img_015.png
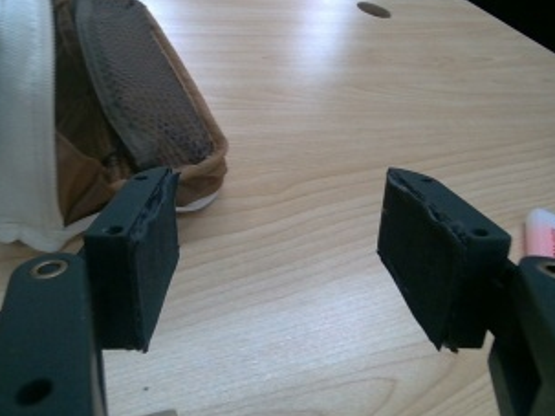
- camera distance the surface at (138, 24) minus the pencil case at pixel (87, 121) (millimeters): 63
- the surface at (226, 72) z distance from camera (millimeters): 339
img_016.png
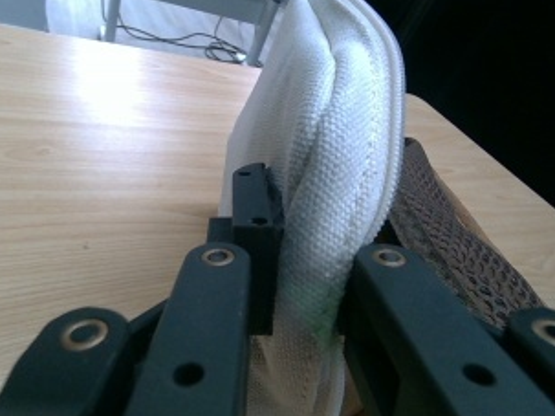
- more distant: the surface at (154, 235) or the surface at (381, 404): surface at (154, 235)
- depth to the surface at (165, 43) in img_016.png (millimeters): 2269
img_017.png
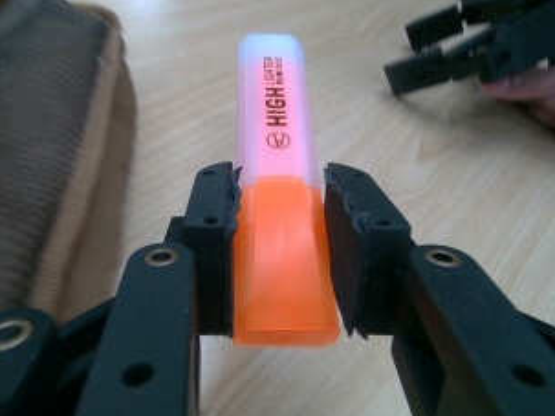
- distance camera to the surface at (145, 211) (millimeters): 185
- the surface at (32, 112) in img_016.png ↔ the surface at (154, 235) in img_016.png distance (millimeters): 150
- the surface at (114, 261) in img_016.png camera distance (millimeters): 230
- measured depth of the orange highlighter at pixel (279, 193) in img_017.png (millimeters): 114
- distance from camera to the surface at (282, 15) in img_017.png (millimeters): 342
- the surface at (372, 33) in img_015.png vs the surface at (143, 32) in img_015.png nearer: surface at (143, 32) in img_015.png
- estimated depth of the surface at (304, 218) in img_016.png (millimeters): 87
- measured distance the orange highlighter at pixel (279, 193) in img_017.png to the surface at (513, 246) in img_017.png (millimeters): 166
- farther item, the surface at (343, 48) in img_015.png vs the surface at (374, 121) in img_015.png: surface at (343, 48) in img_015.png
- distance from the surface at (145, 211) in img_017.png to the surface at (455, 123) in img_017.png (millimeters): 220
